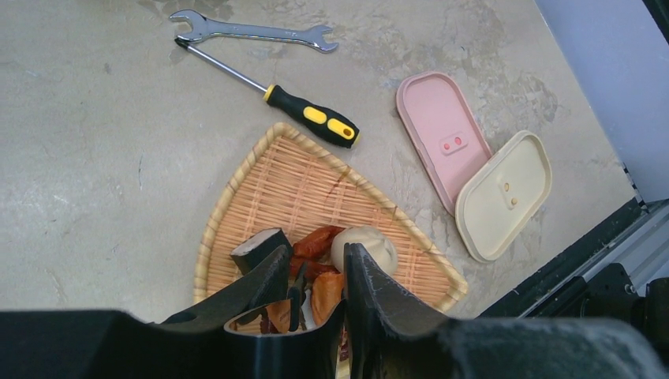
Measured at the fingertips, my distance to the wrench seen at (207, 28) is 12 inches.
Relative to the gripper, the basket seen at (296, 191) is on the left.
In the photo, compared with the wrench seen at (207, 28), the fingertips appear lower.
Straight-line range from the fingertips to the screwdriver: 8 inches.
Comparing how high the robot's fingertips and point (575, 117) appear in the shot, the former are lower.
